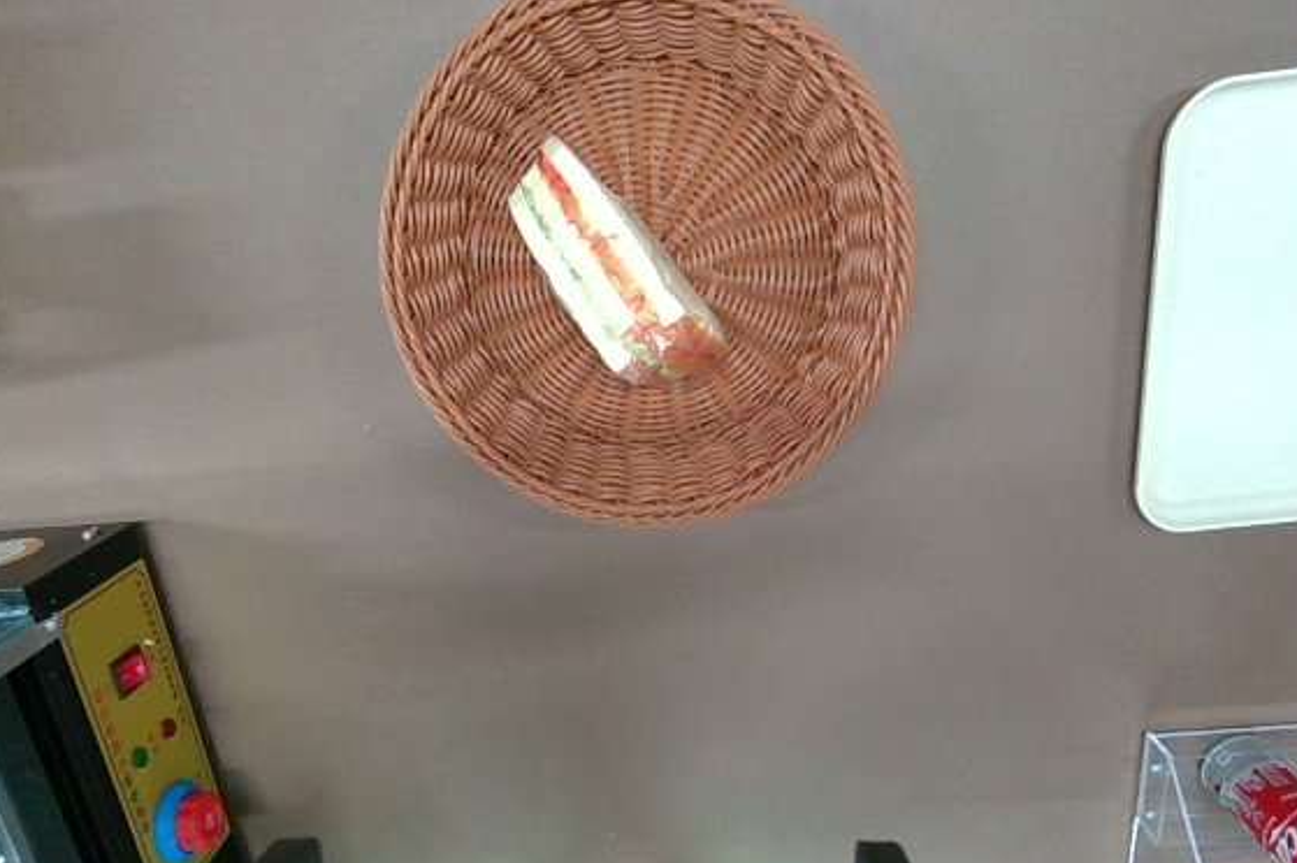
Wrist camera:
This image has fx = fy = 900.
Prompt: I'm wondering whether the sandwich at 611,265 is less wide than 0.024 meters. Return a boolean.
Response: False

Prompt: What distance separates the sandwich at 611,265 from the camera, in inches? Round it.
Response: 18 inches

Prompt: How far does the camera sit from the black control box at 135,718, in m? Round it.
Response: 0.59 meters

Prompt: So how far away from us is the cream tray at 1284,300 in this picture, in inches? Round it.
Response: 21 inches

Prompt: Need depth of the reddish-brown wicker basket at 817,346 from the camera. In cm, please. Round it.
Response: 54 centimeters

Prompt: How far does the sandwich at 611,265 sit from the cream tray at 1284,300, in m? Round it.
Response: 0.41 meters

